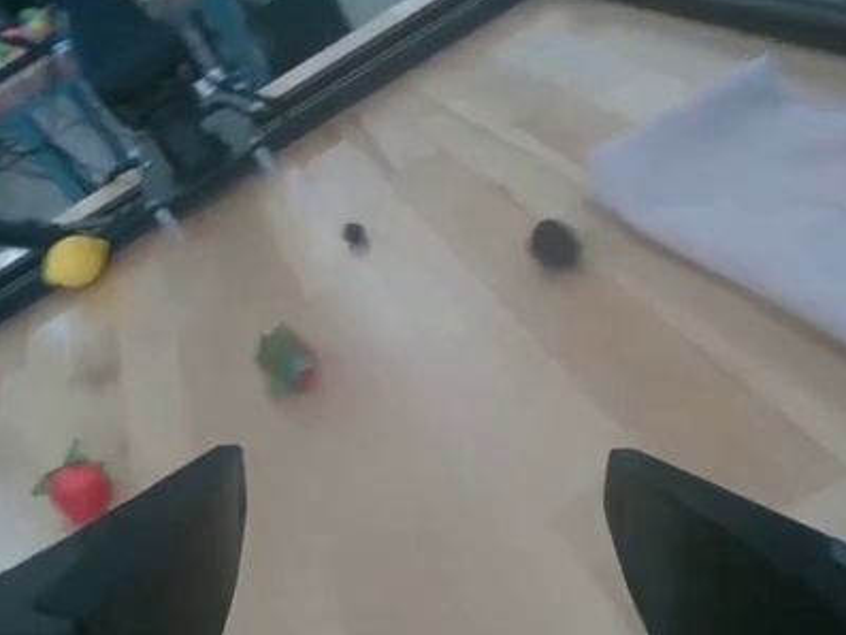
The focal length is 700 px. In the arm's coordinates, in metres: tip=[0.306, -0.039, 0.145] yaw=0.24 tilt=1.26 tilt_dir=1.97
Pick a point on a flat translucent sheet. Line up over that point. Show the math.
Flat translucent sheet: at (842, 203)
Spot straight below the gripper: below the image
Offset right in the image ≈ 0.158 m
Offset up in the image ≈ 0.216 m
Image right, in the arm's axes = (cos(yaw), sin(yaw)) = (cos(0.24), sin(0.24)) = (0.971, 0.238)
Image up, in the arm's axes = (-sin(yaw), cos(yaw)) = (-0.238, 0.971)
Move = offset right * image right + offset up * image up = 0.158 * (0.971, 0.238) + 0.216 * (-0.238, 0.971) = (0.102, 0.247) m
Goal = tip + move = (0.306, -0.039) + (0.102, 0.247) = (0.408, 0.208) m
Distance to move = sqrt(0.102^2 + 0.247^2) = 0.267 m
Lined up before moving (within 0.02 m)? 0.267 >= 0.02, so no
